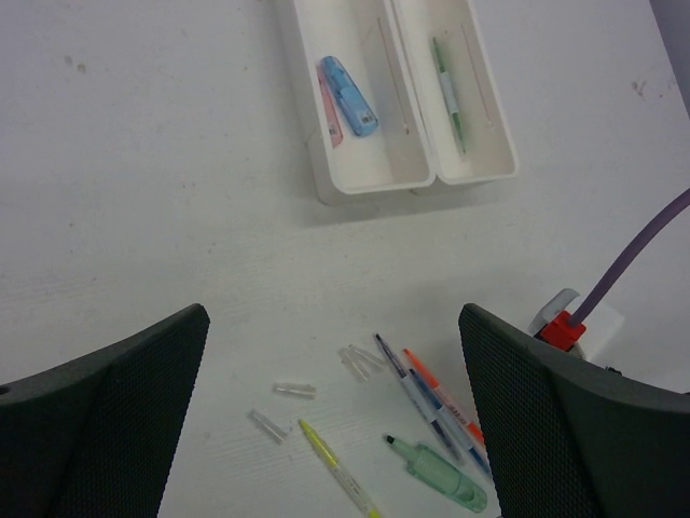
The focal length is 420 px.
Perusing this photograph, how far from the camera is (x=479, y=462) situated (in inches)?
15.41

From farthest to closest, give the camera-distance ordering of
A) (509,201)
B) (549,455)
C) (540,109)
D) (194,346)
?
(540,109) > (509,201) > (194,346) > (549,455)

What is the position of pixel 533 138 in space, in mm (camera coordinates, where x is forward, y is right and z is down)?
(505, 219, -149)

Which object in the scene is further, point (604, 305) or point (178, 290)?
point (178, 290)

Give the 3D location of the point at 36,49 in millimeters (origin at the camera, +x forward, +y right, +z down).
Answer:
(330, -250, -169)

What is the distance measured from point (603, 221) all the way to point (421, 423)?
0.348m

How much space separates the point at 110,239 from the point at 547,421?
1.080 ft

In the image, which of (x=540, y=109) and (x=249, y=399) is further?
(x=540, y=109)

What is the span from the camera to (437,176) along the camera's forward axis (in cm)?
36.9

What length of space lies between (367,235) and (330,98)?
137mm

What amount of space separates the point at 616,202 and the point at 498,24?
27.2cm

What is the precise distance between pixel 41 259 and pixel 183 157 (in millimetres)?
131

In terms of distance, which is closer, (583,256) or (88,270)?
(88,270)

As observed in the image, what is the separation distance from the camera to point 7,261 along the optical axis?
296 millimetres

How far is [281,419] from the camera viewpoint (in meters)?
0.340

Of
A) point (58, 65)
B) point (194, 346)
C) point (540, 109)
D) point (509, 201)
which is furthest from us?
point (540, 109)

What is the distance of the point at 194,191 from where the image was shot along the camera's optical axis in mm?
352

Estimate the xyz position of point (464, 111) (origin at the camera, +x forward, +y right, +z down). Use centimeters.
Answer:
(45.2, 12.1, -16.2)

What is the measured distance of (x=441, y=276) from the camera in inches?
16.53

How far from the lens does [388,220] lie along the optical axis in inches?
16.21

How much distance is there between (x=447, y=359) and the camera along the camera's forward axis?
0.404 metres

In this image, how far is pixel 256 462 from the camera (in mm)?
327

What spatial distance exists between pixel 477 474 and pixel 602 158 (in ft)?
1.390
